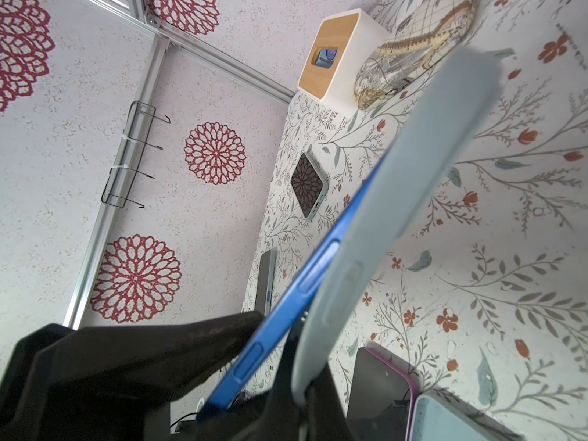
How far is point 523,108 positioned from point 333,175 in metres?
0.257

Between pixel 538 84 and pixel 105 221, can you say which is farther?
pixel 105 221

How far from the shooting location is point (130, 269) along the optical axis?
652 millimetres

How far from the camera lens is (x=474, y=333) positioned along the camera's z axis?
0.173 metres

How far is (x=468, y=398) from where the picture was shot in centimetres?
16.9

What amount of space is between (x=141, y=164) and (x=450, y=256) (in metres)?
0.714

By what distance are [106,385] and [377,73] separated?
1.159 ft

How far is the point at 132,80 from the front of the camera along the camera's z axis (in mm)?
643

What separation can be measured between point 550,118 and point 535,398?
16.7 centimetres

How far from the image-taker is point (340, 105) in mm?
379

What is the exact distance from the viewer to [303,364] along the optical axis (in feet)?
0.235

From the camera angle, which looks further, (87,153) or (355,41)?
(87,153)

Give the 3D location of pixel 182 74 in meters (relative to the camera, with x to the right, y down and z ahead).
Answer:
(-0.309, -0.380, 0.692)

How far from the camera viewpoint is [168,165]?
683 mm

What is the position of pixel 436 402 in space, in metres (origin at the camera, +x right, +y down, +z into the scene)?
(0.105, 0.124, 0.179)

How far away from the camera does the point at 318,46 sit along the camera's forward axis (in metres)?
0.451

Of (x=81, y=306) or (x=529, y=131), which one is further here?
(x=81, y=306)

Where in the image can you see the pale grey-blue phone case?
[412,183]
